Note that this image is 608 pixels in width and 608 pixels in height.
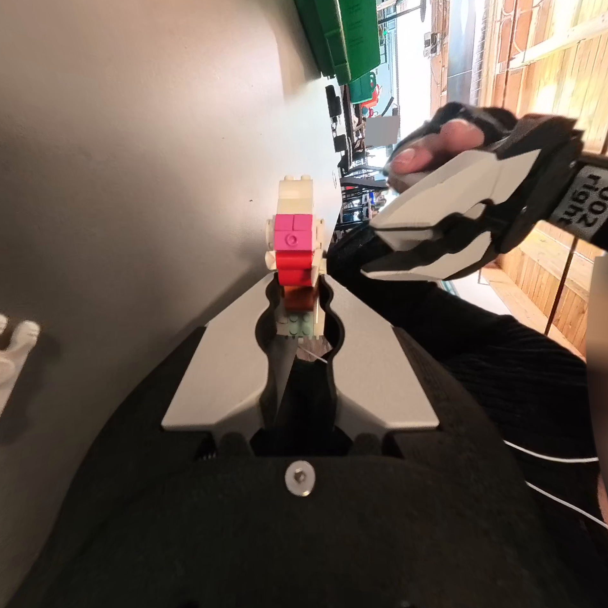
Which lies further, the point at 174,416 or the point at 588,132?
the point at 588,132

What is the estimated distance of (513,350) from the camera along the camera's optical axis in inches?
11.75

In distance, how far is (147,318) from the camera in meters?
0.084

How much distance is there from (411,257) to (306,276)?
0.207 feet

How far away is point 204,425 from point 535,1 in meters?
6.902

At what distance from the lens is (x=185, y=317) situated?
100 millimetres

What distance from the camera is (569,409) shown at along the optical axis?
22.7cm

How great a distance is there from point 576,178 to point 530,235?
5274 mm

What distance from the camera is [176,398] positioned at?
0.227 ft

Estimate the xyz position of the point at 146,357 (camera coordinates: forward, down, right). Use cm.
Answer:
(8.2, 1.7, -5.1)

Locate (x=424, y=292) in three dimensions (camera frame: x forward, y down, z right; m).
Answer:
(0.361, -0.016, 0.168)

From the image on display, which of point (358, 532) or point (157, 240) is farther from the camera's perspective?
point (157, 240)

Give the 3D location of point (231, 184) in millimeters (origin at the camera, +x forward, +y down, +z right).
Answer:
(140, -66, -40)

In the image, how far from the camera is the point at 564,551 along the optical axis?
15.9cm

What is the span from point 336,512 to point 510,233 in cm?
19.9

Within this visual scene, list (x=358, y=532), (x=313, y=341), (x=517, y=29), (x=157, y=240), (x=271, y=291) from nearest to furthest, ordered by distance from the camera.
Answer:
1. (x=358, y=532)
2. (x=157, y=240)
3. (x=271, y=291)
4. (x=313, y=341)
5. (x=517, y=29)

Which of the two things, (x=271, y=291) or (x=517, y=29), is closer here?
(x=271, y=291)

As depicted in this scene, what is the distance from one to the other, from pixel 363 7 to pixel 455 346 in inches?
22.74

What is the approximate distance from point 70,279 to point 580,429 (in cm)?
34.0

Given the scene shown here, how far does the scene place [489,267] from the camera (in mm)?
4980

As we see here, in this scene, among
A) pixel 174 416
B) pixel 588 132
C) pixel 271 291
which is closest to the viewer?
pixel 174 416

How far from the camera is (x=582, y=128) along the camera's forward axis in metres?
3.152

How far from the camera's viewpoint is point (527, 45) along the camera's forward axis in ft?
13.552
